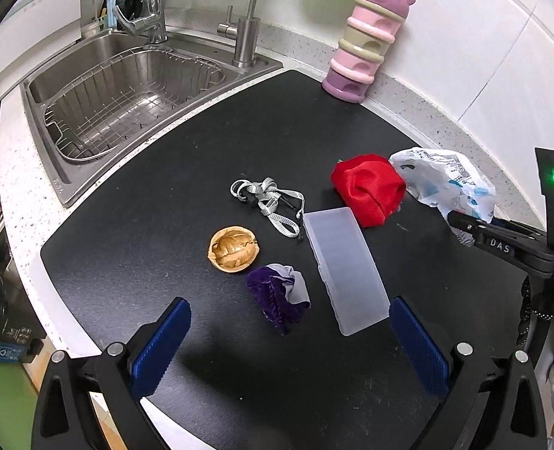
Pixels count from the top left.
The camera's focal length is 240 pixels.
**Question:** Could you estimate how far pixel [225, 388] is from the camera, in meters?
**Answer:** Approximately 0.137 metres.

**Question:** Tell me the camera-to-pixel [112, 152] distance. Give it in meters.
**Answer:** Approximately 0.209 metres.

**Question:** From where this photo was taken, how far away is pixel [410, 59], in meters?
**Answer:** Approximately 0.272 metres.

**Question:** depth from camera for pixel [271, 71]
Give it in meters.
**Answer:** Approximately 0.343 metres.

